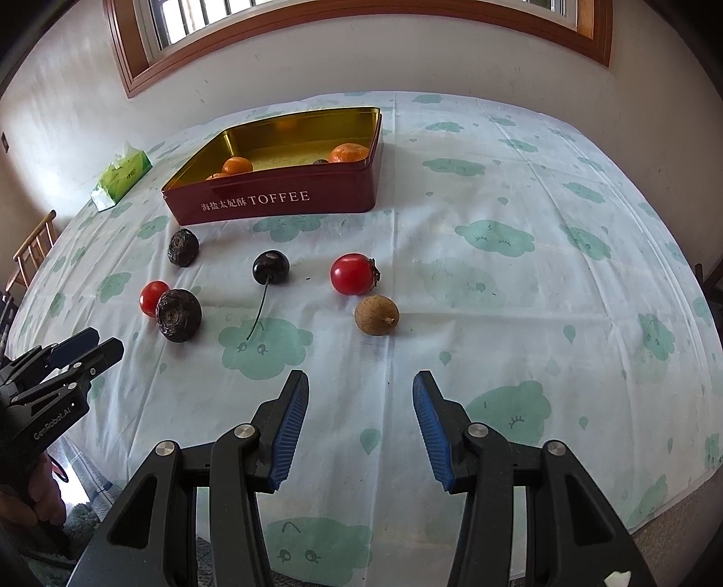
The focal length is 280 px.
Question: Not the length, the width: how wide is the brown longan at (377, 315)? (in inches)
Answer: ~1.0 in

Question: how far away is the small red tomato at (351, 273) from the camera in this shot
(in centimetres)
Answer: ~17.5 cm

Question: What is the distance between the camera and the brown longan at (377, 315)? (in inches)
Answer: ~6.2 in

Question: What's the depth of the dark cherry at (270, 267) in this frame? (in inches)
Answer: ~7.4 in

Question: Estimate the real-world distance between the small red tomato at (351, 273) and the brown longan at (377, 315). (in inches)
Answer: ~1.4 in

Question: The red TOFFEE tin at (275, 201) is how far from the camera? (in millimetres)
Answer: ~237 mm

